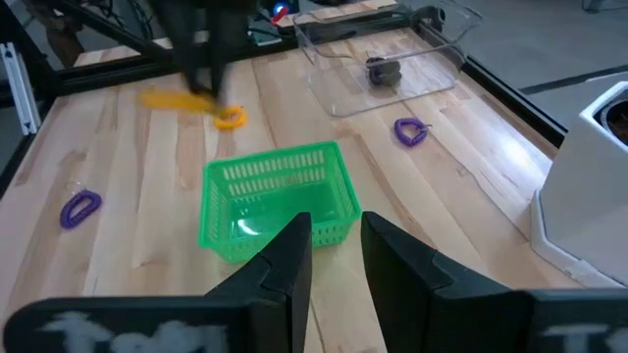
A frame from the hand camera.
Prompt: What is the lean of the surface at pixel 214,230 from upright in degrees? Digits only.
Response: 11

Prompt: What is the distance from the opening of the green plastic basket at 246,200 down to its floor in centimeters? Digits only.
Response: 5.6

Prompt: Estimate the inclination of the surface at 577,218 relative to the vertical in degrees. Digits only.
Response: 5

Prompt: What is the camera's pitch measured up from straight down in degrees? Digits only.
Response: 43

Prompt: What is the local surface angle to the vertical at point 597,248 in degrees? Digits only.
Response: 7

